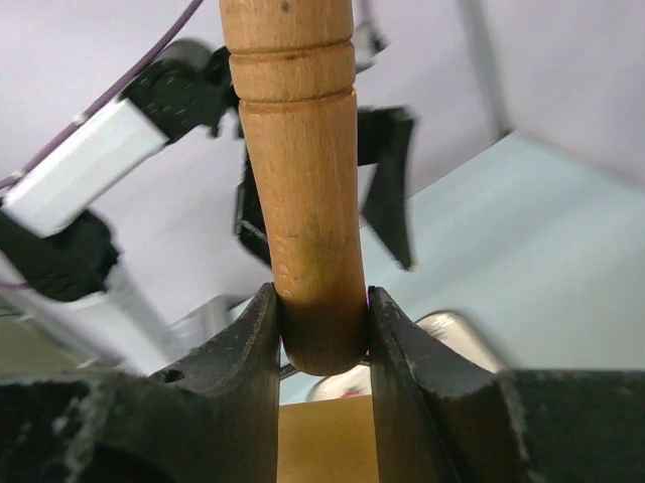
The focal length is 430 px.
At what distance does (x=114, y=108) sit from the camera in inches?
14.00

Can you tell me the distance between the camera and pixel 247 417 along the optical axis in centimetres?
7.6

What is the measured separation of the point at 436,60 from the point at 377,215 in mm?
611

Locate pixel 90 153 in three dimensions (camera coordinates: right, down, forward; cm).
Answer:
(-20.4, -7.7, 38.2)

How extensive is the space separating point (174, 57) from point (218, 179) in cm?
50.4

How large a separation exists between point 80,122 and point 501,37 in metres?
0.720

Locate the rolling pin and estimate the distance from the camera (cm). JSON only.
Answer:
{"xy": [302, 181], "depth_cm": 10.2}

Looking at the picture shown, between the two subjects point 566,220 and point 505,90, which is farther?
point 505,90

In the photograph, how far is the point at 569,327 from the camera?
1.827ft

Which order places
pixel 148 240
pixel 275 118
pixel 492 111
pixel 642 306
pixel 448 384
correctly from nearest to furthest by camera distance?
pixel 448 384, pixel 275 118, pixel 642 306, pixel 148 240, pixel 492 111

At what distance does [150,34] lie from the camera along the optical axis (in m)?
0.676

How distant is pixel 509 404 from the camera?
0.033 metres

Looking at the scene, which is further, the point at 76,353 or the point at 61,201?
the point at 76,353

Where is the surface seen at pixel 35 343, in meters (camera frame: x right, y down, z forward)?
(-0.590, 0.211, 0.894)

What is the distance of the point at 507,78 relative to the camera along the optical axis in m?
0.833

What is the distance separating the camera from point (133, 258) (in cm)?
86.7

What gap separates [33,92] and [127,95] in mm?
446

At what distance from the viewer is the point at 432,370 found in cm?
7.3
